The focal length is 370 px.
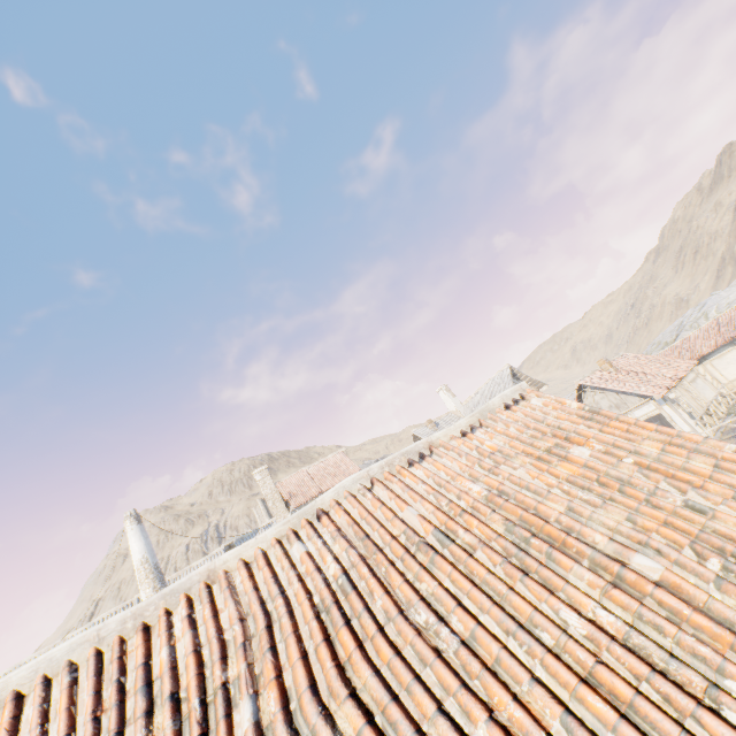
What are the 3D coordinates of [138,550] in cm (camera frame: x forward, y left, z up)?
(1727, 1076, -855)

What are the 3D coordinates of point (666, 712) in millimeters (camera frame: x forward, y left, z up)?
(2086, -1692, -1952)

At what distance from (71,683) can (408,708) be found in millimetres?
2721

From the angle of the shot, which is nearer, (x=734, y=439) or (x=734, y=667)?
(x=734, y=667)

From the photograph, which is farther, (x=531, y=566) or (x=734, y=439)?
(x=734, y=439)

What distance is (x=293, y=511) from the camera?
30.6 meters

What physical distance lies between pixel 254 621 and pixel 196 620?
586 millimetres

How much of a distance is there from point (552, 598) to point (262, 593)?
2469 millimetres

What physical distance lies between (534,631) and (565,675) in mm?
323

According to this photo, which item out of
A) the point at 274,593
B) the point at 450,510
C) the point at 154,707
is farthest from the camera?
the point at 450,510

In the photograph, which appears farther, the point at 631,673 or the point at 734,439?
the point at 734,439

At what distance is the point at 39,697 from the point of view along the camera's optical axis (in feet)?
9.43

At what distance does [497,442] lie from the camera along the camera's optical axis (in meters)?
4.82

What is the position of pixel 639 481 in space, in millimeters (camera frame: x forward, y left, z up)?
(3639, -2689, -1120)

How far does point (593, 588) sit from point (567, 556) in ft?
0.96

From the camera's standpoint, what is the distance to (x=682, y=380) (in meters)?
21.8

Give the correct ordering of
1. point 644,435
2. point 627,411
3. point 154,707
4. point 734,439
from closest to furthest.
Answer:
point 154,707 → point 644,435 → point 734,439 → point 627,411

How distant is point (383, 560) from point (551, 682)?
1.49 metres

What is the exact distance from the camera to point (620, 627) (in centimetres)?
253

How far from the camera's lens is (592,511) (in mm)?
3424

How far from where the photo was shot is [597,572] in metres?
2.94

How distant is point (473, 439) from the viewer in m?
4.96

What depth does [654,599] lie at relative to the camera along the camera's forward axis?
104 inches
